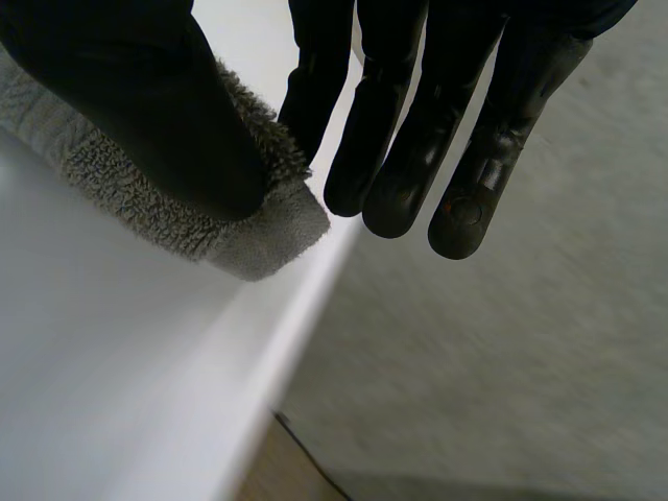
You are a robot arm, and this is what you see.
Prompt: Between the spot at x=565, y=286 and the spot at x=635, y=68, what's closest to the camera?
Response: The spot at x=635, y=68

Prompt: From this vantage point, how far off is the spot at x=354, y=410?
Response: 97.6 cm

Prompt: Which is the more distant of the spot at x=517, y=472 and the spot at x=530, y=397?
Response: The spot at x=517, y=472

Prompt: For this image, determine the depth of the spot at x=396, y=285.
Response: 76.4 cm

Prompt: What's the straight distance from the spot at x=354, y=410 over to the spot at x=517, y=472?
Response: 38.9 cm

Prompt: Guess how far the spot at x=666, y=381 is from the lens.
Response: 69.7 cm

